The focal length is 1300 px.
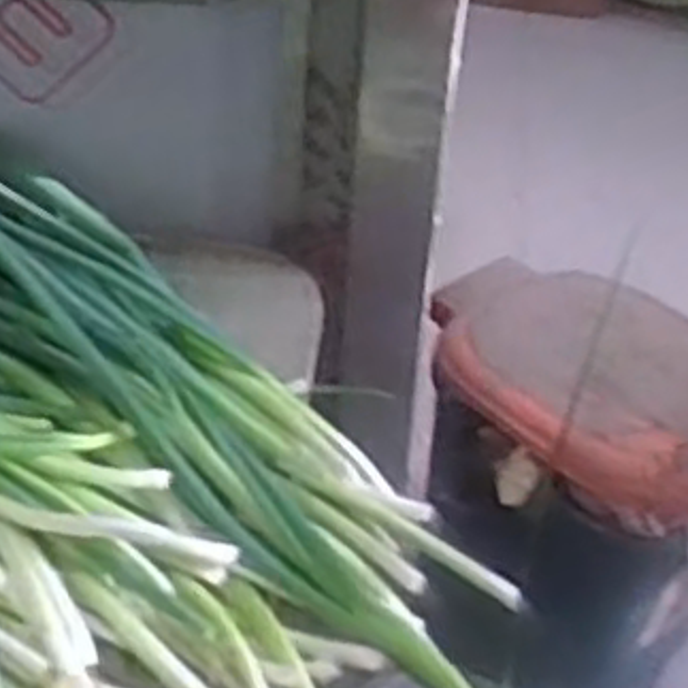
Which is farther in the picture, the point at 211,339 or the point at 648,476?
the point at 648,476

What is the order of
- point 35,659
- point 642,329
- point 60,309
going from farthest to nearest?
point 642,329 > point 60,309 > point 35,659

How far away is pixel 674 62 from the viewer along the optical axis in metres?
1.540

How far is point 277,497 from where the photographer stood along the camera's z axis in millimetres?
629

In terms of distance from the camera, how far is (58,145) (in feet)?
2.516

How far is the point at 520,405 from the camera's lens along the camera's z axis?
878mm

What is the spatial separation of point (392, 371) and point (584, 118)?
0.820m

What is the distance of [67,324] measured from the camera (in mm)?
675

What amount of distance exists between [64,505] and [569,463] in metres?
0.371

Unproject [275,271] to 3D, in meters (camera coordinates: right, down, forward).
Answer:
(-0.041, -0.043, 0.770)

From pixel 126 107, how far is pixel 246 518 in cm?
26.8

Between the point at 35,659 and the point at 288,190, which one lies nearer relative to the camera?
the point at 35,659

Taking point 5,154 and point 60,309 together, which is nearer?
point 60,309

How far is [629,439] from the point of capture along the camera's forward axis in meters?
0.843

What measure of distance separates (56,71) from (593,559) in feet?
1.629

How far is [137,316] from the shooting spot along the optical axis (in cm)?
70.3

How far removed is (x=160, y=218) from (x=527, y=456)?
0.288 meters

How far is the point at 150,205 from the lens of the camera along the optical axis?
793 mm

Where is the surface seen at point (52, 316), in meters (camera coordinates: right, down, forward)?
(-0.155, -0.015, 0.682)

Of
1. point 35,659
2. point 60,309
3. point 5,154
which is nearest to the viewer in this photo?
point 35,659

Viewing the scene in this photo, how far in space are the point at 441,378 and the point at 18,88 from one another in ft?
1.227

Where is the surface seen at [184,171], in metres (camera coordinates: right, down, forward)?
(-0.097, -0.104, 0.778)

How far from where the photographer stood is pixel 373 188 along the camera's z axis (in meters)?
0.732
